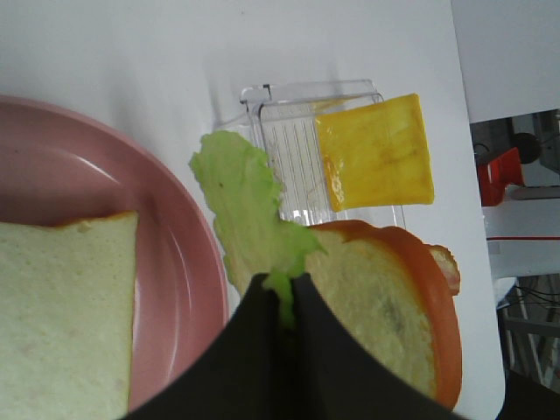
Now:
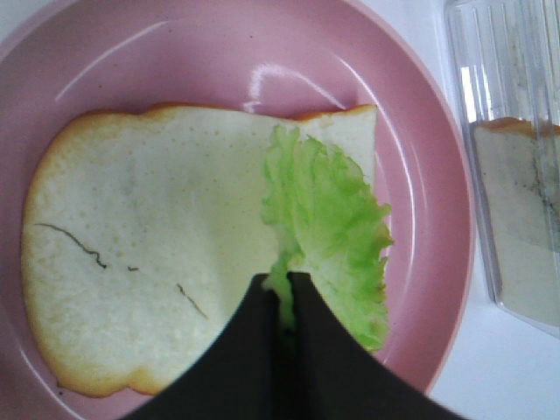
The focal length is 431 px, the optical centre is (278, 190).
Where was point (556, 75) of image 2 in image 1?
[310, 183]
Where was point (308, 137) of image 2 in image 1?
[64, 241]
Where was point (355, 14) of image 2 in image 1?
[114, 138]
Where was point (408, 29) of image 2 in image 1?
[180, 145]
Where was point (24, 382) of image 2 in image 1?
out of view
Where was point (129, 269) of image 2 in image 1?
out of view
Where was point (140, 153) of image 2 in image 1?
out of view
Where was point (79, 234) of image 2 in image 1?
out of view
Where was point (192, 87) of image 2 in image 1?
out of view
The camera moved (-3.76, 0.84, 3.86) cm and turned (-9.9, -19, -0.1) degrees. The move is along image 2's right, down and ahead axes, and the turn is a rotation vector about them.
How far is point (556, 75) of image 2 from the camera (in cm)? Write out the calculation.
Match in image 1: (310, 183)
Lens distortion: small
Without the rotation = (310, 183) rotated by (9.9, 19, 0.1) degrees = (466, 103)
Shift in x = 466 − 556 = -90 px
Pixels from centre = 466 − 278 = 188 px
Depth = (focal length × move right − pixels from centre × move ahead) / shift = (431 × (-3.76) − 188 × 3.86) / (-90) = (-1620.56 − 725.68) / (-90) = -2346.24 / (-90) = 26.1 cm
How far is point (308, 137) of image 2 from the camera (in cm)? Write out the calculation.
Match in image 1: (64, 241)
Lens distortion: small
Without the rotation = (64, 241) rotated by (9.9, 19, 0.1) degrees = (223, 164)
Shift in x = 223 − 308 = -85 px
Pixels from centre = 223 − 278 = -55 px
Depth = (focal length × move right − pixels from centre × move ahead) / shift = (431 × (-3.76) − (-55) × 3.86) / (-85) = (-1620.56 − (-212.3)) / (-85) = -1408.26 / (-85) = 16.6 cm
